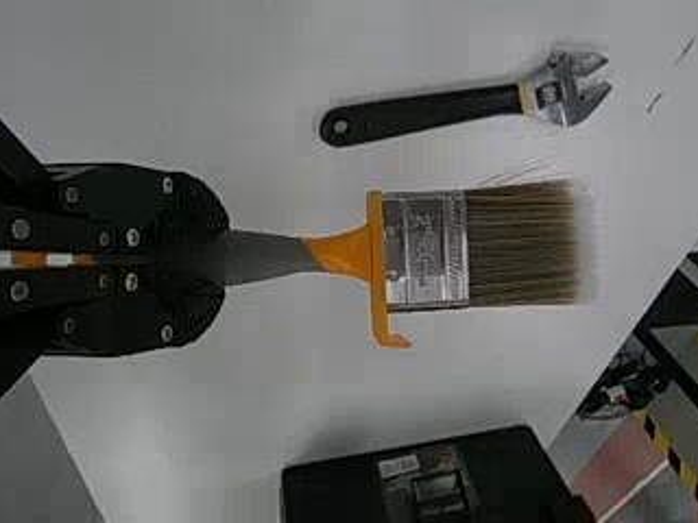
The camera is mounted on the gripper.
**Question:** Let me know the depth of pixel (258, 388). Don't use digits.
**Answer:** Four hundred forty-seven millimetres

**Question:** What is the distance between the camera and pixel (406, 62)? Don't use digits.
**Answer:** Two hundred seventy-six millimetres

**Question:** Find the distance between pixel (686, 280) and the camera. Don't use digits.
**Answer:** One thousand eight hundred twenty-seven millimetres

**Question:** Pixel (581, 378) — depth? Don't use digits.
**Answer:** Five hundred seventy-four millimetres

**Question:** Let me know whether pixel (195, 458) is farther from the camera than 200 millimetres. Reply YES or NO.
**Answer:** YES

**Question:** Pixel (7, 452) — depth? Don't use digits.
**Answer:** One thousand six hundred sixteen millimetres

